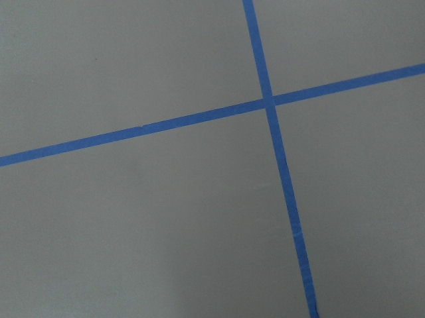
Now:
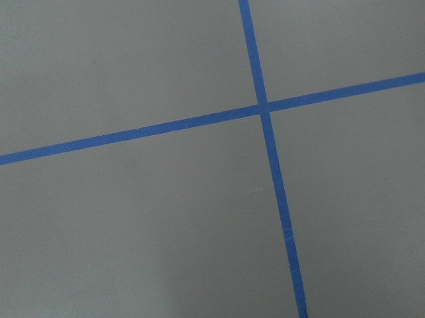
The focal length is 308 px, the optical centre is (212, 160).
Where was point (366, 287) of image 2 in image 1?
[377, 281]
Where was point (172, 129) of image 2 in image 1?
[176, 125]
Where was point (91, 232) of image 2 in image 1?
[97, 232]
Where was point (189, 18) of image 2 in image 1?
[191, 13]
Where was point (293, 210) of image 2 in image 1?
[301, 205]
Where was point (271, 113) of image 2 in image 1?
[276, 107]
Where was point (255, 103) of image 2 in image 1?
[261, 97]
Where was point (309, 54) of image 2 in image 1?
[314, 46]
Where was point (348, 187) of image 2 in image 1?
[356, 180]
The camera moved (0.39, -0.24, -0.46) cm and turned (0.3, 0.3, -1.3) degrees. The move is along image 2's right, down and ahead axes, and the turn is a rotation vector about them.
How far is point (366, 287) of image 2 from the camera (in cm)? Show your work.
In image 1: (377, 281)
Lens distortion: small
Corrected for the turn = (377, 281) rotated by (-0.3, -0.3, 1.3) degrees = (372, 286)
Parallax in x = 372 - 366 = 6 px, too small to triangulate
Estimated depth ~ 32.3 cm
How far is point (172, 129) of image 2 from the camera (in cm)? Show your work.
In image 1: (176, 125)
Lens distortion: small
Corrected for the turn = (176, 125) rotated by (-0.3, -0.3, 1.3) degrees = (175, 126)
Parallax in x = 175 - 172 = 3 px, too small to triangulate
Estimated depth ~ 32.5 cm
